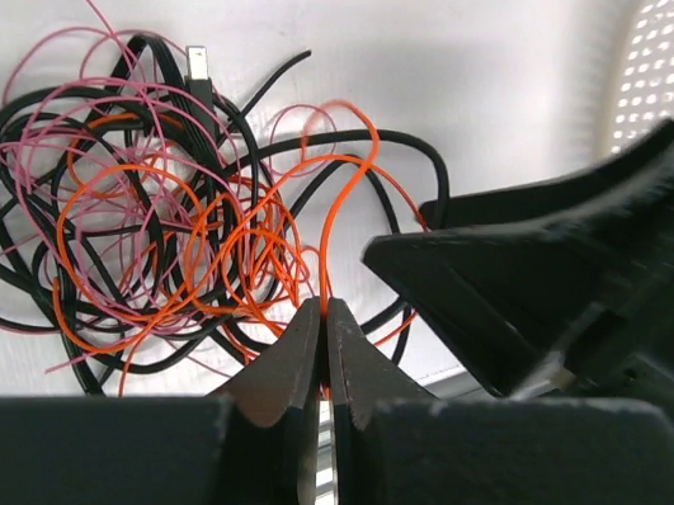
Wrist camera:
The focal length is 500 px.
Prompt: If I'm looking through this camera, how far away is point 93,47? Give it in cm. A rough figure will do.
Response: 22 centimetres

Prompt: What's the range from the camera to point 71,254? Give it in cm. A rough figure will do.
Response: 23 centimetres

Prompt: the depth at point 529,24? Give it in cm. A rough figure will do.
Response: 33 centimetres

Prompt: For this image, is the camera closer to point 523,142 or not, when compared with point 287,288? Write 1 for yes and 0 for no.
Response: 0

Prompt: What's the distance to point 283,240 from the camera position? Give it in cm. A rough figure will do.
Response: 27 centimetres

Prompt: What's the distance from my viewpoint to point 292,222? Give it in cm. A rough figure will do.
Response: 27 centimetres

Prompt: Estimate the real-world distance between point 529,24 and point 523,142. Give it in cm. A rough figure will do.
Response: 8 centimetres

